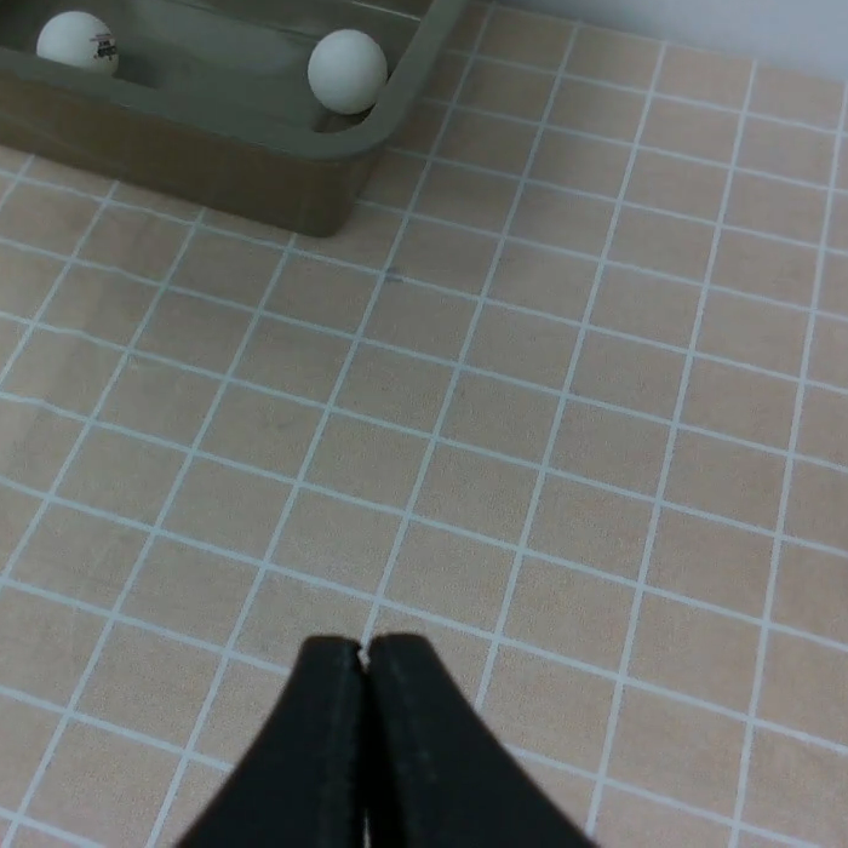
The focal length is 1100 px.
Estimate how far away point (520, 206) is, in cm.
53.4
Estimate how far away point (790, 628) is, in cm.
42.2
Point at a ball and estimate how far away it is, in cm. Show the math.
Location: (349, 64)
Edges: (328, 108), (365, 34)
Span in the image = √((365 - 328)² + (108 - 34)²) = 83 px
Physical span ≈ 3.9 cm
Distance from the camera = focal length · physical span / span in the image = 1100 · 3.9 / 83 = 51.7 cm
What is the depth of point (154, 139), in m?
0.48
